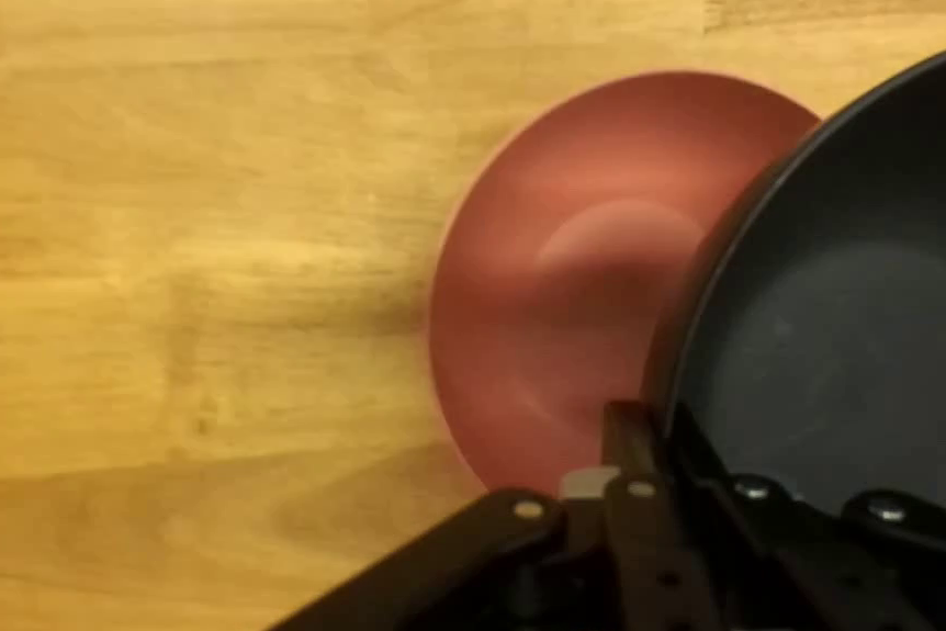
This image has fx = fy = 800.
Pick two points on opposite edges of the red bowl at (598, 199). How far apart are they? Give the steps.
True size ≈ 14.7 cm
Edge pixels: (456, 445), (697, 72)
Size in pixels = √((697 - 456)² + (445 - 72)²) = 444 px
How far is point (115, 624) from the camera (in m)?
0.343
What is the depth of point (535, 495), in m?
0.125
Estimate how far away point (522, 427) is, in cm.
32.9
